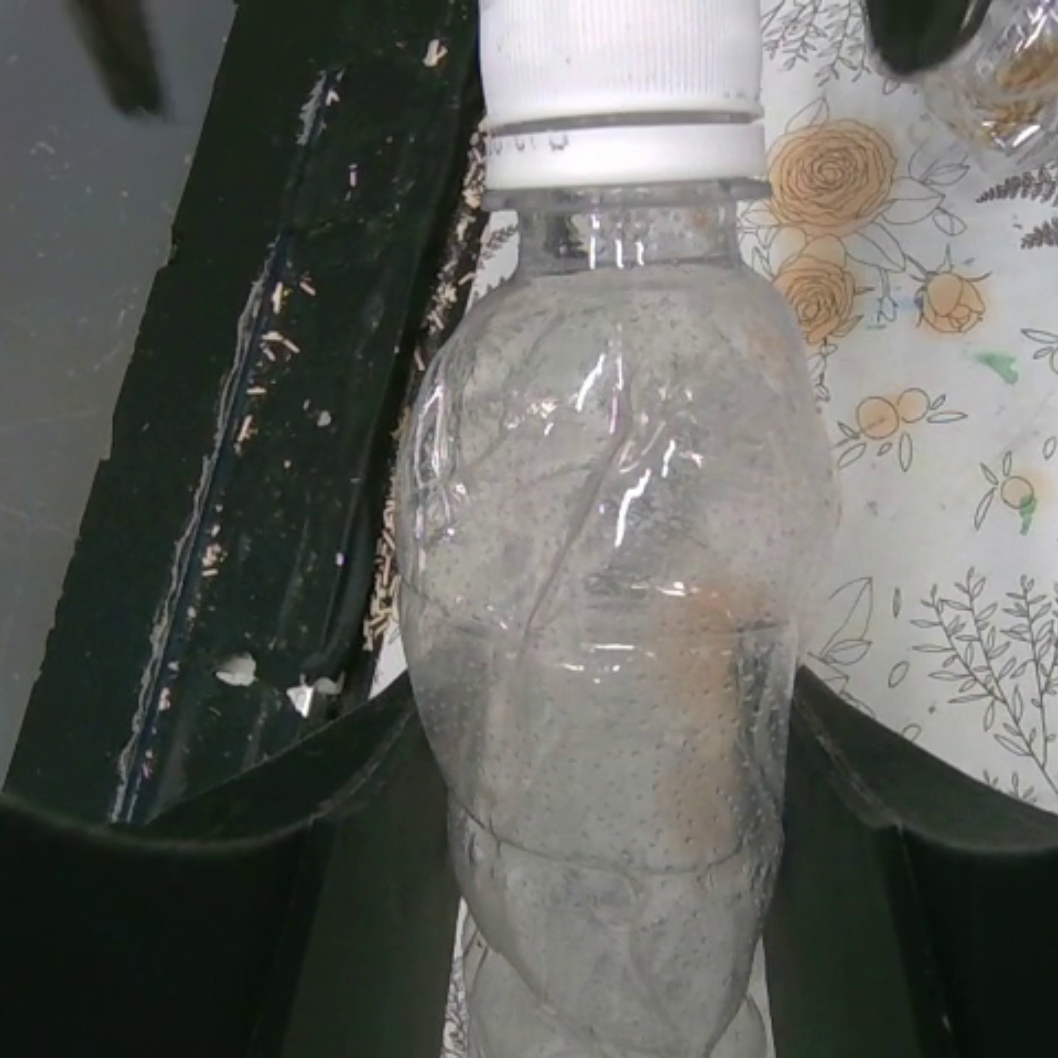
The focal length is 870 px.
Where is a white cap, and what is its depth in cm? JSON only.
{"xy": [605, 89], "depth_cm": 8.1}
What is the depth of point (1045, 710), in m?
0.214
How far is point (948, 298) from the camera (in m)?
0.244
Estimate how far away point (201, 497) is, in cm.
31.1
